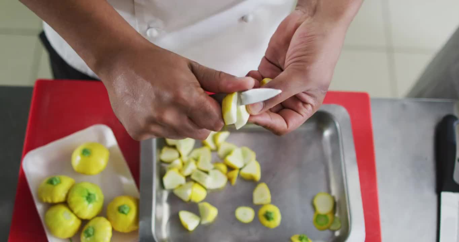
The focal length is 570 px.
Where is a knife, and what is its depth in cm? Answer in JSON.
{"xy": [250, 95], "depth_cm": 64.6}
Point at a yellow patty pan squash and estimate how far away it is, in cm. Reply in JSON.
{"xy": [124, 213], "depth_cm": 78.6}
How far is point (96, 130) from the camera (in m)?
0.87
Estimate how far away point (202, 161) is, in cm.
85.9
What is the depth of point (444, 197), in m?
0.87
